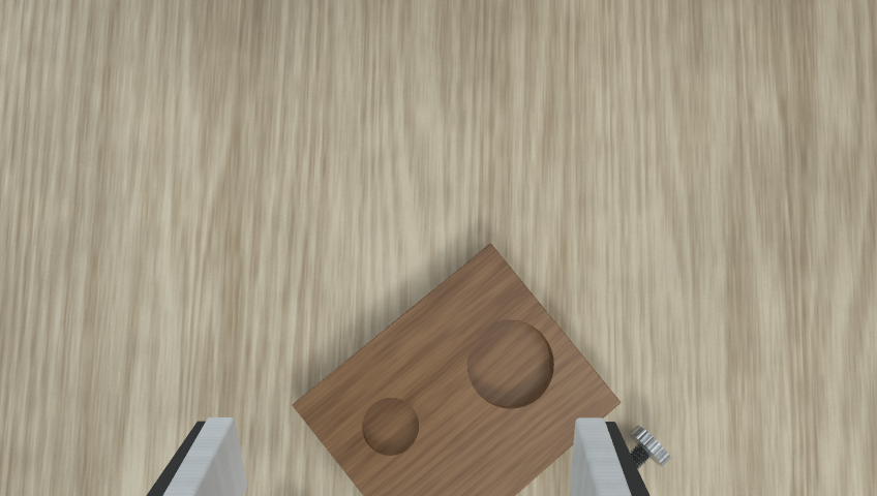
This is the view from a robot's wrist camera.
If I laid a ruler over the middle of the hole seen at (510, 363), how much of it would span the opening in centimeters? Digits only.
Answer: 3.9
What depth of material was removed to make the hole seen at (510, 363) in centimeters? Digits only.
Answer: 0.7
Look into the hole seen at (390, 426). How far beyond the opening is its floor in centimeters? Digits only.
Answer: 0.5
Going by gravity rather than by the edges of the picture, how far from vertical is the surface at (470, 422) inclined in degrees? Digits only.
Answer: 90
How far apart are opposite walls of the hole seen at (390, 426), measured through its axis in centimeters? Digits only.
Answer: 2.5
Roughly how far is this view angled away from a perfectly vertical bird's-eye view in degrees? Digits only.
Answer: 7
